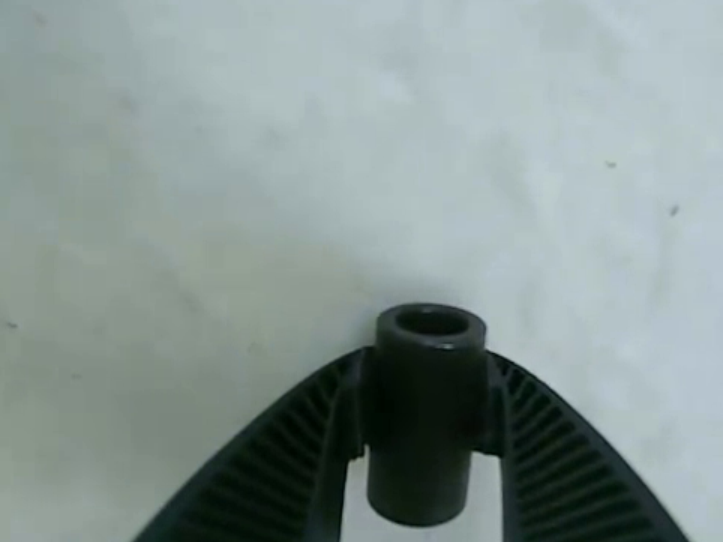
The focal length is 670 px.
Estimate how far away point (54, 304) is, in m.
0.127
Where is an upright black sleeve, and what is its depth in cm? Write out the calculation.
Position in the image: (426, 434)
Endpoints: (428, 304), (428, 526)
Span in the image = 526 − 304 = 222 px
True span ≈ 4.1 cm
Depth = focal length × true span / span in the image = 670 × 4.1 / 222 = 12.4 cm
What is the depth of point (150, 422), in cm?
13.4
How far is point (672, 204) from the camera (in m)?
0.123
